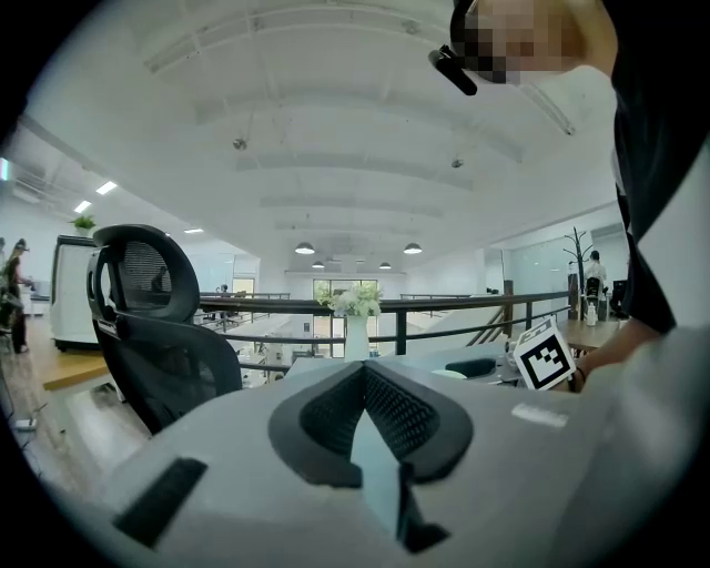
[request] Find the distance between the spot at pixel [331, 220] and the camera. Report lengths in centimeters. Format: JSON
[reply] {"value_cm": 492.3}
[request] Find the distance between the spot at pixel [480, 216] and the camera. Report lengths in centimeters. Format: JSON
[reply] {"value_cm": 325.8}
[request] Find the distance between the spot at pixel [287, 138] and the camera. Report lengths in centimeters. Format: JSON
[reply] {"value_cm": 213.7}
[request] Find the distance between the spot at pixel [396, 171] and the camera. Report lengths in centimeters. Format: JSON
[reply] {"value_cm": 302.9}
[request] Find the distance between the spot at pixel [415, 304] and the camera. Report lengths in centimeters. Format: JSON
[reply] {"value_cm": 96.9}
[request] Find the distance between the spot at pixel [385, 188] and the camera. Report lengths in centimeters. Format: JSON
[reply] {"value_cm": 366.6}
